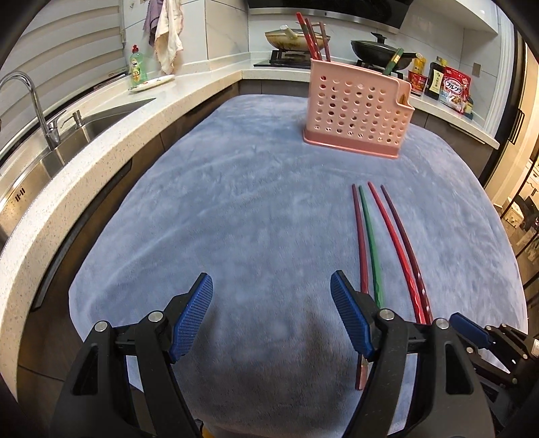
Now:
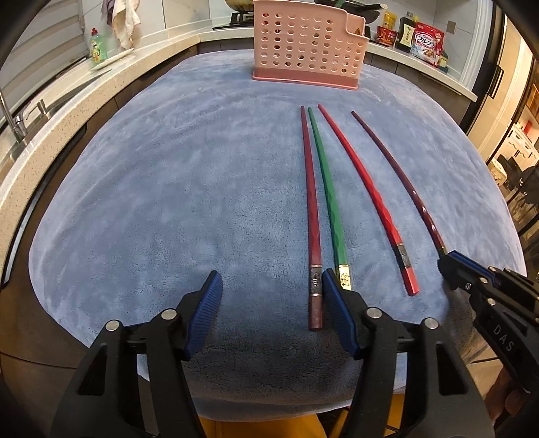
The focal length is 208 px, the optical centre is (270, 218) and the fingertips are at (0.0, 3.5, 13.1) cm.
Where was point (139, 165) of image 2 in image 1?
[204, 234]
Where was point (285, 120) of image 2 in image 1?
[340, 200]
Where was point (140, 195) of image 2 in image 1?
[211, 270]
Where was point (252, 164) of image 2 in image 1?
[315, 251]
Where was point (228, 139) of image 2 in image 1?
[292, 220]
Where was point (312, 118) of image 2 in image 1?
[363, 199]
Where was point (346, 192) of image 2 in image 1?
[389, 281]
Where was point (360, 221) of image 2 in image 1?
[397, 307]
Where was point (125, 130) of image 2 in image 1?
[180, 183]
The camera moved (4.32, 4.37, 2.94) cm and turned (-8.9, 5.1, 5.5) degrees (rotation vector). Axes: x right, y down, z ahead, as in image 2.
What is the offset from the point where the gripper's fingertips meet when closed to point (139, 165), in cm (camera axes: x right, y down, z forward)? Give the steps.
Match in image 1: (204, 234)
Lens distortion: too large to triangulate
Estimated depth: about 17.1 cm
Right of the camera: about -13.0 cm
Down from the camera: about -5.3 cm
From the fingertips = (right, down, depth) - fingertips = (-13.0, -5.3, 17.1) - (0.0, 3.5, 13.1) = (-13.0, -8.8, 4.0) cm
If I closed now, would that point be between the fingertips? no
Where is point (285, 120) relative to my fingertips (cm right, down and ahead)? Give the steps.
Match in image 1: (340, 200)
Lens distortion: too large to triangulate
Estimated depth: about 21.3 cm
Right of the camera: about 1.7 cm
Down from the camera: about -11.0 cm
From the fingertips = (right, down, depth) - fingertips = (1.7, -11.0, 21.3) - (0.0, 3.5, 13.1) = (1.7, -14.5, 8.2) cm
If I closed now, would that point be between the fingertips? no
